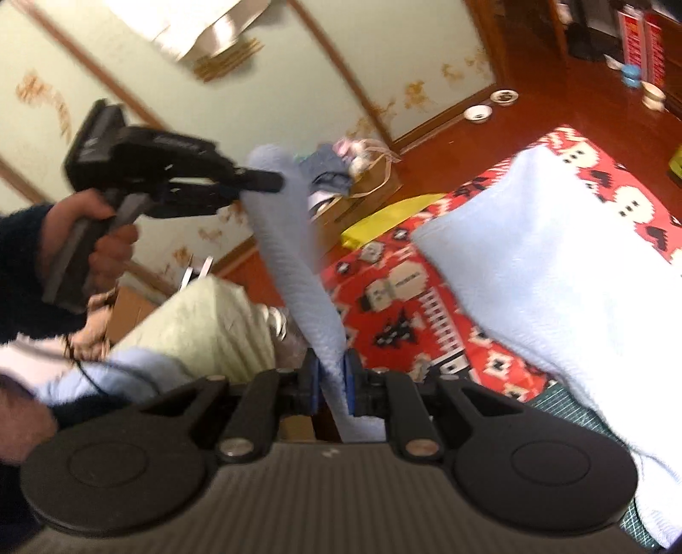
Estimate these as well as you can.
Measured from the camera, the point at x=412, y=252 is 0.453 meters away.
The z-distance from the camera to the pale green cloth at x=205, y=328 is 0.711 meters.
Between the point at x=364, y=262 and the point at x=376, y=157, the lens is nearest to the point at x=364, y=262.
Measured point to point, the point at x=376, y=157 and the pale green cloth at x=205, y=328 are 0.916 meters apart.
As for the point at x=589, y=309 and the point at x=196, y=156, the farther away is the point at x=589, y=309.
